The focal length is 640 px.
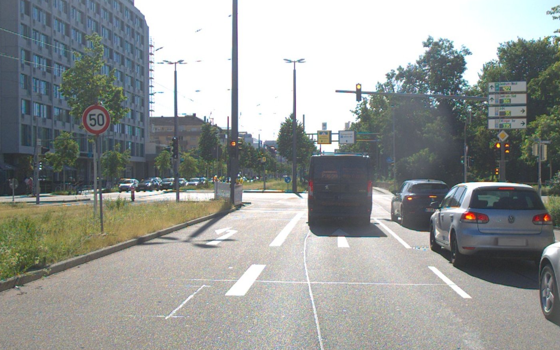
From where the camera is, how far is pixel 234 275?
32.7 ft

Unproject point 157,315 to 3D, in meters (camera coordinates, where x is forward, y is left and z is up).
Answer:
(7.10, 1.34, -1.47)

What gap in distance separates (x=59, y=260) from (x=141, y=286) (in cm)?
251

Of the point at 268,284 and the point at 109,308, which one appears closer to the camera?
the point at 109,308

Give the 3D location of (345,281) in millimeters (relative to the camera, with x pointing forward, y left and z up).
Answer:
(9554, -972, -1513)

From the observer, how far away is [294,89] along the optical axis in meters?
63.6

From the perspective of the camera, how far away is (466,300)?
8.11m

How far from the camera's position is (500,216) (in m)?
10.8

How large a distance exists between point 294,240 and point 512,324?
359 inches

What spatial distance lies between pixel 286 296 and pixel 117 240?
20.1 feet

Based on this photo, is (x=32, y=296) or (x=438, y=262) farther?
(x=438, y=262)

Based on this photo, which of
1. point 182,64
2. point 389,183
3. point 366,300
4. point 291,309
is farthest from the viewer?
point 389,183

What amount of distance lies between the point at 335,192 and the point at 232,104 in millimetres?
14755

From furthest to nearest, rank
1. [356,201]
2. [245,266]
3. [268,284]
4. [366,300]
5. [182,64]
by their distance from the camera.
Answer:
[182,64]
[356,201]
[245,266]
[268,284]
[366,300]

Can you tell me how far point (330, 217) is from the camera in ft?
68.4

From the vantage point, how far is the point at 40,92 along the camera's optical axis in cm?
8157

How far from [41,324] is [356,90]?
86.8ft

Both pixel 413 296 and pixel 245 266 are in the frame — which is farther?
pixel 245 266

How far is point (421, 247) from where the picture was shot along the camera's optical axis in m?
14.3

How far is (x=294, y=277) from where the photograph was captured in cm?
989

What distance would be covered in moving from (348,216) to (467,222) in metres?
9.14

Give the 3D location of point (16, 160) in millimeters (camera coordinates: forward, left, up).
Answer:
(78923, 31644, 1711)

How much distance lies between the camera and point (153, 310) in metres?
7.38
